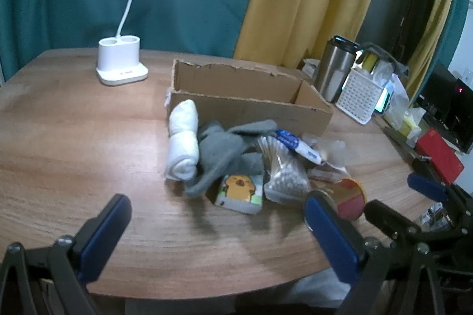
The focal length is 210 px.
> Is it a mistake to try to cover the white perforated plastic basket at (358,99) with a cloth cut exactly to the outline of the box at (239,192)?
yes
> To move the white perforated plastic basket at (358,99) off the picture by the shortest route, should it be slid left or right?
right
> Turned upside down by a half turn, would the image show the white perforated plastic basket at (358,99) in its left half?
yes
